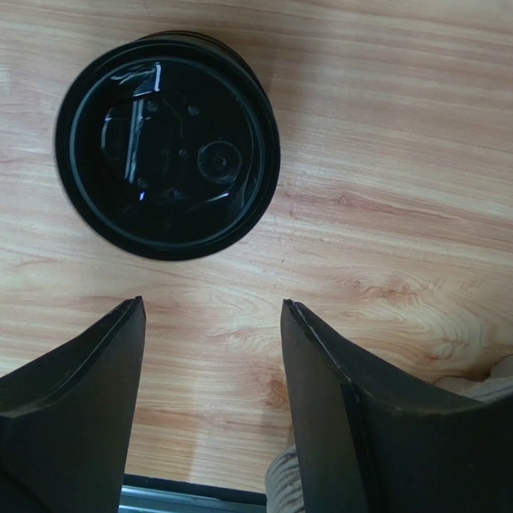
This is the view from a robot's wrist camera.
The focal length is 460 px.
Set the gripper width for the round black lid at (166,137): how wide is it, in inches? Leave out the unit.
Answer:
3.5
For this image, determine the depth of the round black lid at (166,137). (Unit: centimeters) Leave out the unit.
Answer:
19.2
